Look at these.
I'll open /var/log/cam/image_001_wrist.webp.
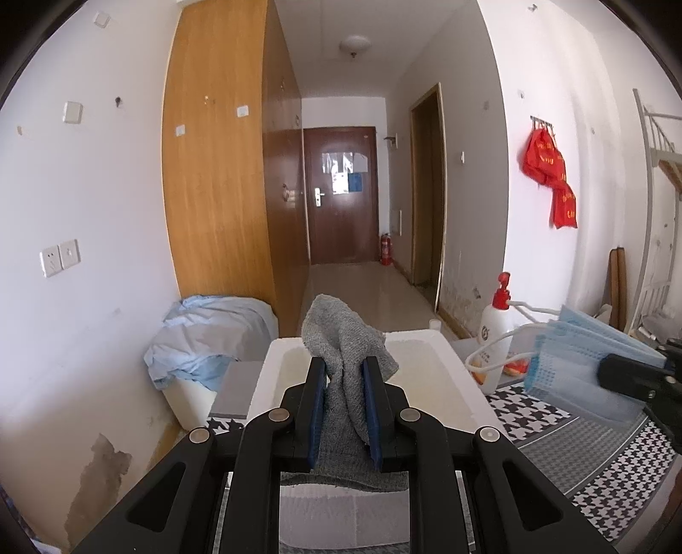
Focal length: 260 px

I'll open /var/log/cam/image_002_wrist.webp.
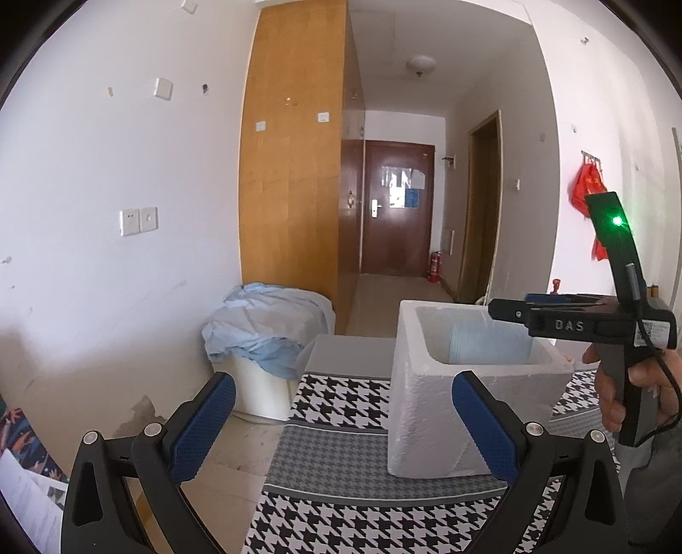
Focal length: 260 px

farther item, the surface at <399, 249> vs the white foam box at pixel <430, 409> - The surface at <399, 249>.
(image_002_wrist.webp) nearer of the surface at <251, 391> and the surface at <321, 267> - The surface at <251, 391>.
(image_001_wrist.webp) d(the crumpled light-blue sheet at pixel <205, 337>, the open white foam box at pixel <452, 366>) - 3.5 ft.
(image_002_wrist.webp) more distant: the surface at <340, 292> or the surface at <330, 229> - The surface at <340, 292>.
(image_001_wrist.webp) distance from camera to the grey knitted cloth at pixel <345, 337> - 0.4 ft.
